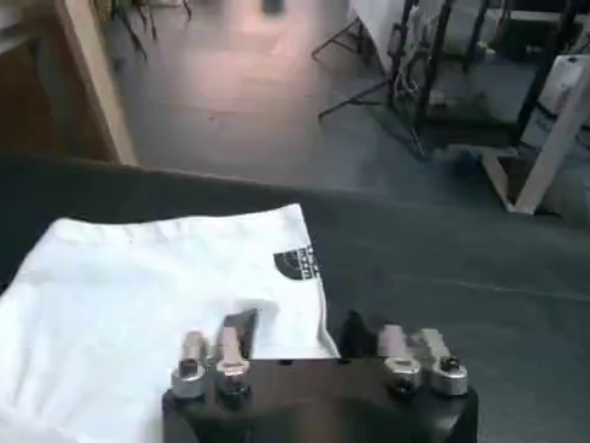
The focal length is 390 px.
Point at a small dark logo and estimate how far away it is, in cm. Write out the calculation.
Position in the image: (295, 264)
Edge pixels: (277, 269), (316, 261)
Size in pixels = sqrt((316 - 277)^2 + (269 - 261)^2) = 40 px
Actual size: about 2.4 cm
Distance from the camera = focal length * actual size / size in pixels = 390 * 2.4 / 40 = 23.4 cm
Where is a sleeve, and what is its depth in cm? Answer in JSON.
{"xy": [164, 289], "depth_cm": 21.9}
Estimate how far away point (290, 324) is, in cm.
20.1
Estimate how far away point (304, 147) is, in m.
1.854
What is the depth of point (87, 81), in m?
0.793
